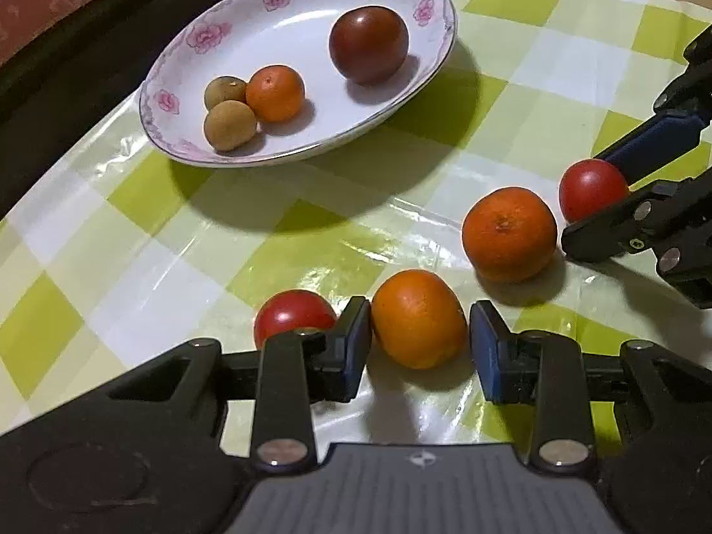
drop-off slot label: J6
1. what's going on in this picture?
a black gripper is closing around a small orange fruit on a checked tablecloth, while another gripper holds a red tomato and a flowery plate with more round produce sits behind.
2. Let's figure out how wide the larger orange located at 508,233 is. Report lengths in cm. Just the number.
3.4
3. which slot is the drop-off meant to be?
slot J6
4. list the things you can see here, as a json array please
["plate with pink flowers", "orange fruits", "red tomatoes", "dark reddish-brown tomato", "small brownish round fruits", "checked tablecloth", "black gripper jaws"]
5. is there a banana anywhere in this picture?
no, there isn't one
